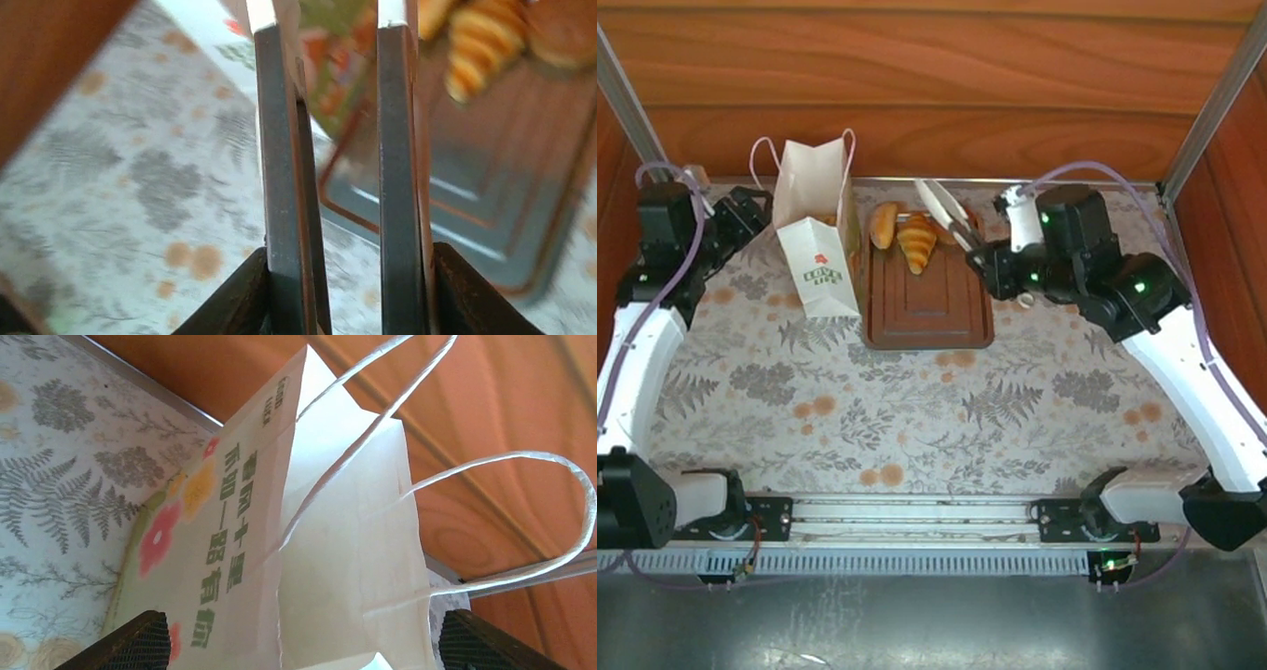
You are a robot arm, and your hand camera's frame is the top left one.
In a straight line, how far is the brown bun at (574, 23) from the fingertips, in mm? Approximately 419 millimeters.
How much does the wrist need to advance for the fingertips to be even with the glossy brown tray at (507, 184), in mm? Approximately 279 millimeters.
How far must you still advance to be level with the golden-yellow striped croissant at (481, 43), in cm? Approximately 37 centimeters.
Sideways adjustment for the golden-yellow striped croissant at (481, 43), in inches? Right by 6 inches.
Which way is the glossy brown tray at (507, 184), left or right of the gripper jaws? Right.
